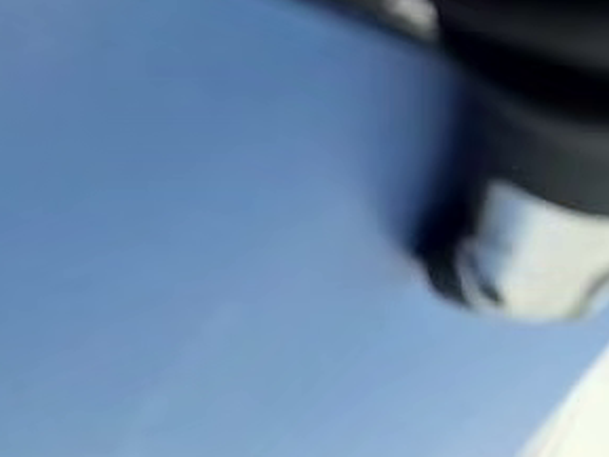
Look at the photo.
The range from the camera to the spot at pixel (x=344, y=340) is 8.2 cm.
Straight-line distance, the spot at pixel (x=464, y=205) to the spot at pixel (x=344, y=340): 2.2 cm.
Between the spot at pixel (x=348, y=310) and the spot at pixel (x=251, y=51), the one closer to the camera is the spot at pixel (x=251, y=51).
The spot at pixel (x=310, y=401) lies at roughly 8.8 cm from the camera.
